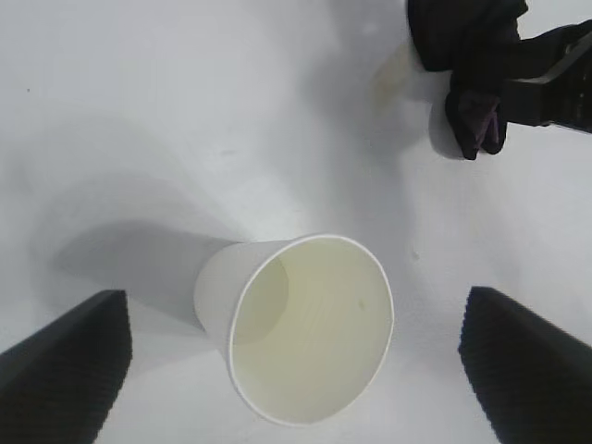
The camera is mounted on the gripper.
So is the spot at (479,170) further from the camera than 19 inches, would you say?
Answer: No
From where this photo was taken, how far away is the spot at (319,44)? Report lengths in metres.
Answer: 0.260 metres
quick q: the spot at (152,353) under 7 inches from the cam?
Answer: No
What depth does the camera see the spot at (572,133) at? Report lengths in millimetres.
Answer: 376 millimetres
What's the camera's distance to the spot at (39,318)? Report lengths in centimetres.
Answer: 19.4 centimetres
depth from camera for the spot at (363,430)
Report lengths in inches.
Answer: 10.8 inches
